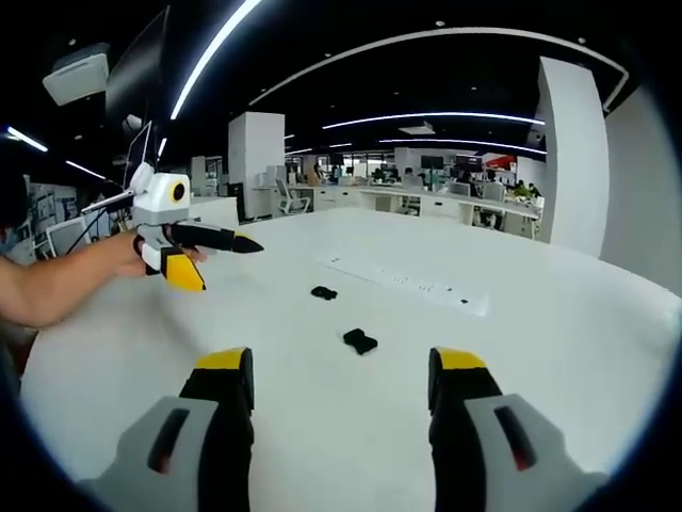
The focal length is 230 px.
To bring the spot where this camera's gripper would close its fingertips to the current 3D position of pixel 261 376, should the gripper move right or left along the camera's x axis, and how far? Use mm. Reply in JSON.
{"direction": "left", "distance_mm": 75}

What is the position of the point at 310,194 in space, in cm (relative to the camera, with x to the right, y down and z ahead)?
(-46.7, -94.0, 343.9)

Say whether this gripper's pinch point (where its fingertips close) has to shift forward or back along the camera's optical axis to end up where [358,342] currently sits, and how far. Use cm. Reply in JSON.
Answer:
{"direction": "forward", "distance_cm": 6.5}

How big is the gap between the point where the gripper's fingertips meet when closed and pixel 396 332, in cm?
9.7

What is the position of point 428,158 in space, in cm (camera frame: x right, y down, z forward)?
(199.1, -215.1, 443.1)

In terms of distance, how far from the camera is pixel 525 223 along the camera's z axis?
2638 millimetres

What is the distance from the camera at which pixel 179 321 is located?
211mm

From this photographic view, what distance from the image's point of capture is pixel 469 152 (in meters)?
4.406

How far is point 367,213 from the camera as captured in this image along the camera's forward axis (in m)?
0.877

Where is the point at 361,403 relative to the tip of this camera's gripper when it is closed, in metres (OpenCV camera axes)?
(0.004, 0.051, 0.006)

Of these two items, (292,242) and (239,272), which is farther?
(292,242)

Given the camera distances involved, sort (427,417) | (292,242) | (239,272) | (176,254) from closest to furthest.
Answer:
(427,417) < (176,254) < (239,272) < (292,242)

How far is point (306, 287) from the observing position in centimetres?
30.5

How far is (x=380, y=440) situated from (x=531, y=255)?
1.852 feet

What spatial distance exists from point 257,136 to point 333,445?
5200 mm

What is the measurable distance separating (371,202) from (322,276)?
2666 millimetres

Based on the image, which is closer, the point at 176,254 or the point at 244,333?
the point at 176,254

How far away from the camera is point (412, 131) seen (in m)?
4.500

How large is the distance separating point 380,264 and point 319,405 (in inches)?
11.01

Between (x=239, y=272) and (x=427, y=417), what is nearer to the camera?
(x=427, y=417)

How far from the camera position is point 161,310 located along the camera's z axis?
224 millimetres

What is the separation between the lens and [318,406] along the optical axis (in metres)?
0.131

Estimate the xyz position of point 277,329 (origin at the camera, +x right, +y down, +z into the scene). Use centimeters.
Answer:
(-6.5, 7.8, 21.8)

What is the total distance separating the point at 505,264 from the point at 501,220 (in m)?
3.872

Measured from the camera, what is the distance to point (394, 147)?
460.1 centimetres

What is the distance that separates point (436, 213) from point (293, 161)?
14.150 ft

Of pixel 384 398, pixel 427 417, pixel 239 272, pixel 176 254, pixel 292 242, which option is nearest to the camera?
pixel 427 417
